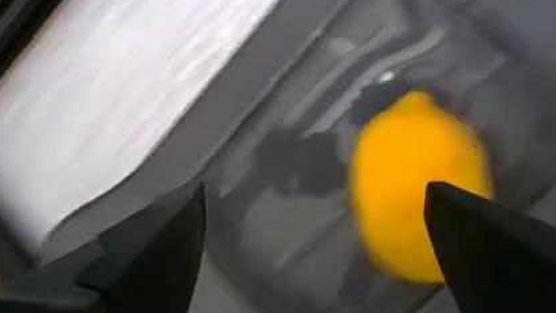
Which of point column 430, row 136 and point column 18, row 125 is at the front, depth-wise?
point column 430, row 136
distance camera point column 508, row 85
Answer in m.
0.191 meters
Please report the distance between the lens and point column 404, row 78. Answer in m.
0.201 meters
Who is nearer to the camera, point column 406, row 129 or point column 492, row 65?
point column 406, row 129
Please report the distance between the lens and point column 157, row 12. Answer in m.
0.227 meters
